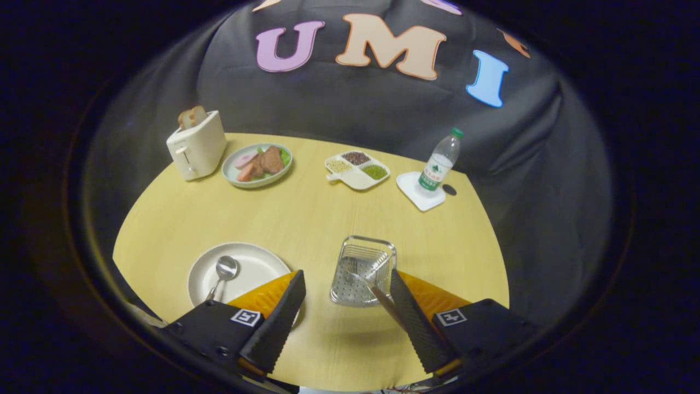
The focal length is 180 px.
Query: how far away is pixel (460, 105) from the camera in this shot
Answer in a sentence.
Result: Judging by eye, pixel (460, 105) is 0.446 m from the camera.
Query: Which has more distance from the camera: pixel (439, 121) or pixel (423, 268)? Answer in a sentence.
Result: Ranking pixel (423, 268) and pixel (439, 121) by depth, the farther comes out as pixel (439, 121).
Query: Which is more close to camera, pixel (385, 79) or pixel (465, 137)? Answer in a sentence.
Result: In this photo, of pixel (385, 79) and pixel (465, 137), the one closer to the camera is pixel (385, 79).
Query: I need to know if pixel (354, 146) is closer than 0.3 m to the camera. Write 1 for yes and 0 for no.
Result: 0
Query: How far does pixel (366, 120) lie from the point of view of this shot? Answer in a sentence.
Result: Relative to the camera, pixel (366, 120) sits at a depth of 0.582 m.
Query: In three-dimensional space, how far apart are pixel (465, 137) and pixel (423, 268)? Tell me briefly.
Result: Straight-line distance, pixel (465, 137) to pixel (423, 268): 0.555 m.
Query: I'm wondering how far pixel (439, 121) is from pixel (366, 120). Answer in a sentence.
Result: The Euclidean distance from pixel (366, 120) to pixel (439, 121) measures 0.267 m.
